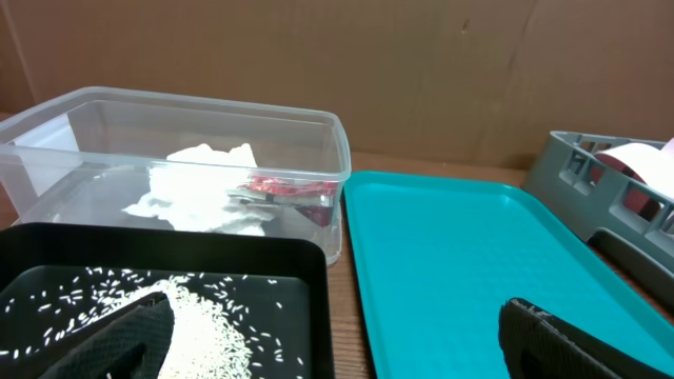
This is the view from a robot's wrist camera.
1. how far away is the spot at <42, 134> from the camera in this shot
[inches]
13.5
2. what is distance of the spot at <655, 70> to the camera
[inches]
22.8
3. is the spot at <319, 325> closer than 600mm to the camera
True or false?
true
